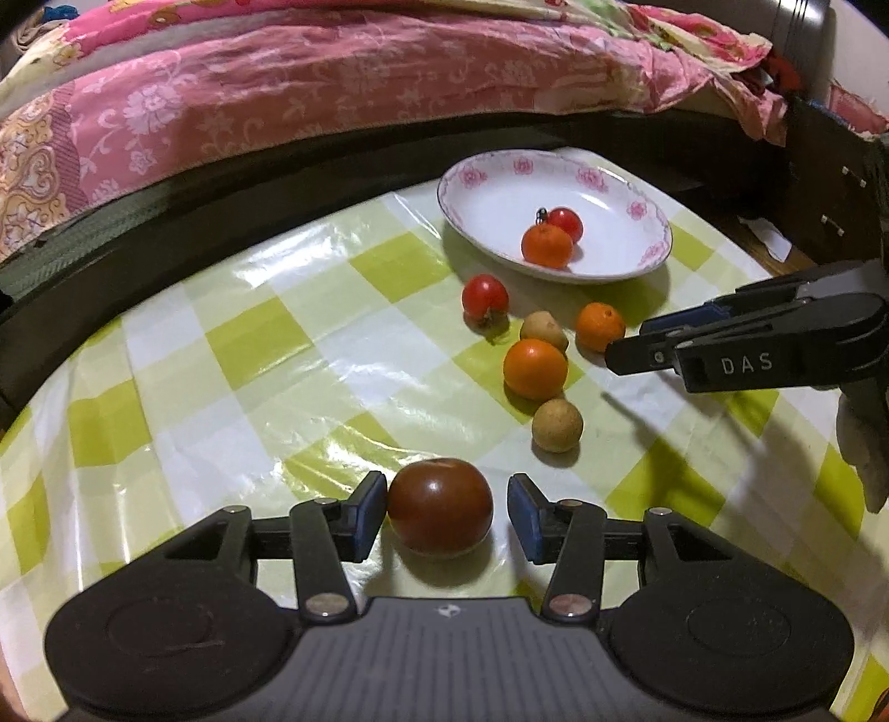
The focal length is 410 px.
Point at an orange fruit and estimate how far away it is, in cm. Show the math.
Pixel: (535, 367)
Edges: (504, 359), (565, 379)
Size in the image = √((565 - 504)² + (379 - 359)²) = 64 px
Actual size ≈ 3.4 cm
Distance = focal length × actual size / size in the image = 410 × 3.4 / 64 = 21.8 cm
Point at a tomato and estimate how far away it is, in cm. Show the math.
Pixel: (486, 296)
Edges: (462, 305), (505, 288)
Size in the image = √((505 - 462)² + (305 - 288)²) = 46 px
Actual size ≈ 2.8 cm
Distance = focal length × actual size / size in the image = 410 × 2.8 / 46 = 25.0 cm
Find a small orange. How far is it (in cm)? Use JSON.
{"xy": [548, 246], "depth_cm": 25.4}
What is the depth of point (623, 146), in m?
0.472
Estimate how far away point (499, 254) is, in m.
0.243
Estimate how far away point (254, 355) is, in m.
0.228
